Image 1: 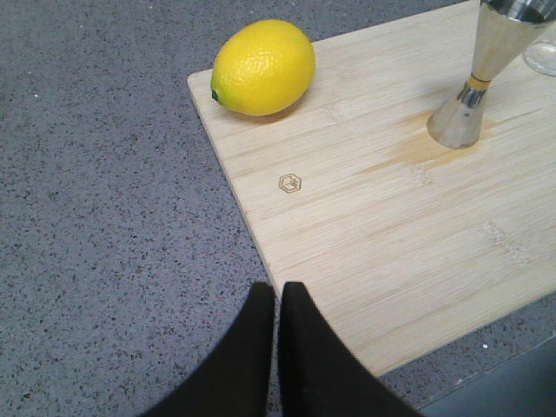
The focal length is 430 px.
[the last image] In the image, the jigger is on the right.
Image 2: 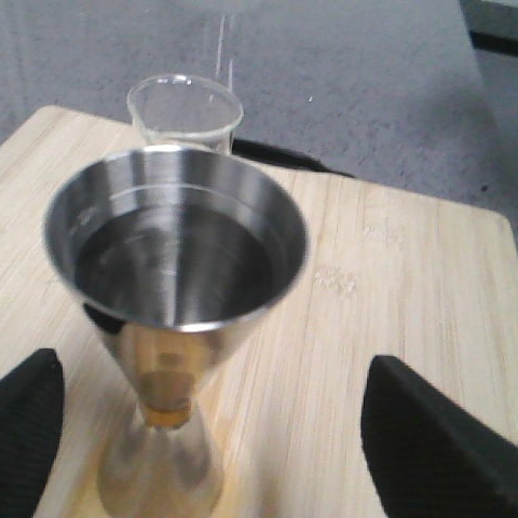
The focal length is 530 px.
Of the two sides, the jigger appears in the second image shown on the left.
